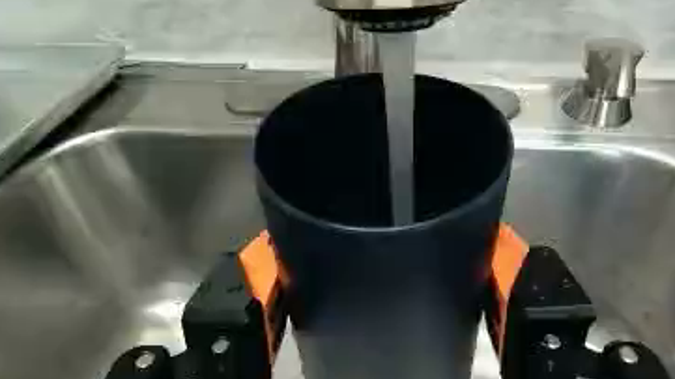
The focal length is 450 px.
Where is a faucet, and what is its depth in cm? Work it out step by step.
Position in the image: (599, 99)
Endpoints: (593, 125), (611, 37)
Size in pixels = √((611 − 593)² + (125 − 37)²) = 90 px
Physical size ≈ 7.1 cm
Depth = focal length × physical size / size in pixels = 450 × 7.1 / 90 = 35.5 cm
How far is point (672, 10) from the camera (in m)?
0.41
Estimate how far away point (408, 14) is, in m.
0.13
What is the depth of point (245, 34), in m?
0.47
